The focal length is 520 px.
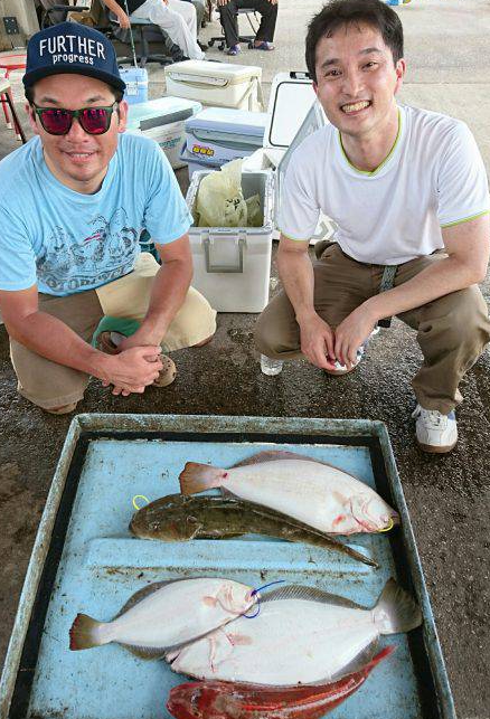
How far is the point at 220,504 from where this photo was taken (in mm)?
1531

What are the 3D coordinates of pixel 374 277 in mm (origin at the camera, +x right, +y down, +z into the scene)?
(568, -359, 2309)

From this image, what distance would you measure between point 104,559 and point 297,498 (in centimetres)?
57

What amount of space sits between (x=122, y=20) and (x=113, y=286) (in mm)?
5906

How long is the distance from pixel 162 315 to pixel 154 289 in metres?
0.15

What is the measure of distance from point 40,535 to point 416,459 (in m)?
1.50

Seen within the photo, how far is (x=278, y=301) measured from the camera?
2.35m

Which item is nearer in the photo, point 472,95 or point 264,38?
point 472,95

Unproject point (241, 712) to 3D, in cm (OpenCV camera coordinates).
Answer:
(-1, 75, 111)

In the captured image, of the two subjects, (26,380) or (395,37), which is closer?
(395,37)

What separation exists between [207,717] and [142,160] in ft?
6.00

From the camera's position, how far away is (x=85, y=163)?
5.87ft

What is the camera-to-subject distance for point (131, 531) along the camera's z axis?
149 centimetres

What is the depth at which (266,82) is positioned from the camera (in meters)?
6.90

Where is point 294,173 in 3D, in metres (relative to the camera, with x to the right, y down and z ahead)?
(0.20, -0.75, 2.13)

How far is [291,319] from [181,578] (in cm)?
124

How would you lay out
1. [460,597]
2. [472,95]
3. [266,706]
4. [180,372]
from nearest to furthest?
[266,706], [460,597], [180,372], [472,95]

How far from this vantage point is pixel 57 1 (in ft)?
26.3

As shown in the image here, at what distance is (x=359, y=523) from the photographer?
1.48 metres

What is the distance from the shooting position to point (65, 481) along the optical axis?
1.63m

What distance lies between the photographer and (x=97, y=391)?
2.53 meters

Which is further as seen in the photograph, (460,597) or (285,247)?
(285,247)

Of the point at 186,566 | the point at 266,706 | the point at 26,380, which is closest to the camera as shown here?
the point at 266,706
